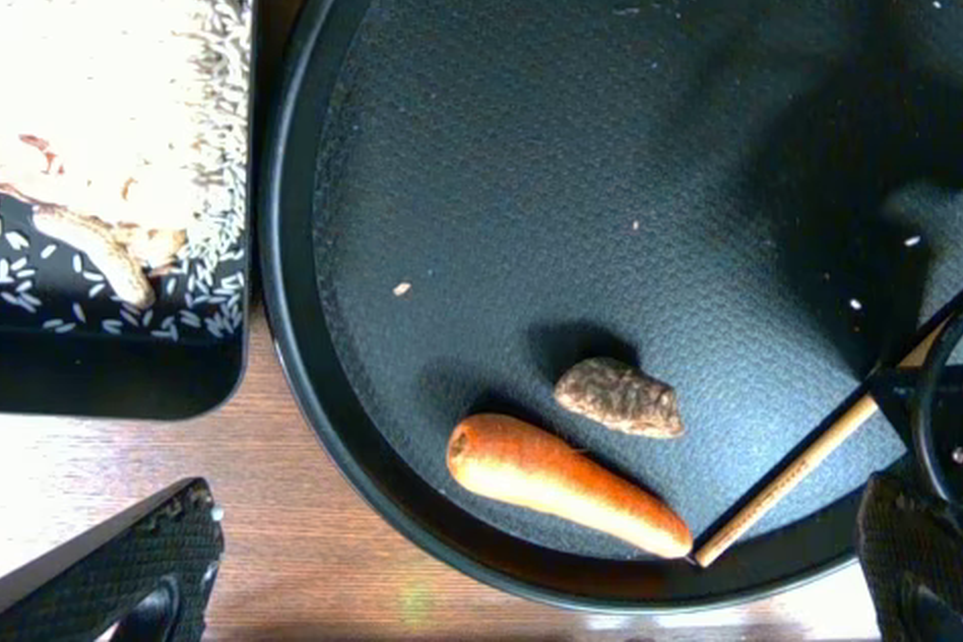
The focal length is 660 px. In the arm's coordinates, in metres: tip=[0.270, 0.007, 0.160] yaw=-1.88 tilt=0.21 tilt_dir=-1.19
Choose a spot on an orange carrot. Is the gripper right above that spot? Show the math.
Orange carrot: pixel (563, 486)
Going straight down, the gripper lands at: (471, 225)
Offset right in the picture ≈ 0.034 m
Offset up in the picture ≈ -0.111 m
Picture right, in the arm's axes = (cos(yaw), sin(yaw)) = (cos(-1.88), sin(-1.88)) = (-0.304, -0.953)
Picture up, in the arm's axes = (-sin(yaw), cos(yaw)) = (0.953, -0.304)
Move = offset right × picture right + offset up × picture up = 0.034 × (-0.304, -0.953) + (-0.111) × (0.953, -0.304) = (-0.116, 0.001) m
New position = tip + move = (0.270, 0.007) + (-0.116, 0.001) = (0.154, 0.008) m
Distance to move = √((-0.116)² + 0.001²) = 0.116 m
Lined up (within 0.02 m)? 0.116 ≥ 0.02, so no
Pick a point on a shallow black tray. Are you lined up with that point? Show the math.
Shallow black tray: pixel (76, 350)
Going straight down, the gripper lands at: (471, 225)
Offset right in the picture ≈ -0.145 m
Offset up in the picture ≈ -0.040 m
Picture right, in the arm's axes = (cos(yaw), sin(yaw)) = (cos(-1.88), sin(-1.88)) = (-0.304, -0.953)
Picture up, in the arm's axes = (-sin(yaw), cos(yaw)) = (0.953, -0.304)
Move = offset right × picture right + offset up × picture up = -0.145 × (-0.304, -0.953) + (-0.040) × (0.953, -0.304) = (0.006, 0.150) m
New position = tip + move = (0.270, 0.007) + (0.006, 0.150) = (0.276, 0.157) m
Distance to move = √(0.006² + 0.150²) = 0.150 m
Lined up (within 0.02 m)? 0.150 ≥ 0.02, so no
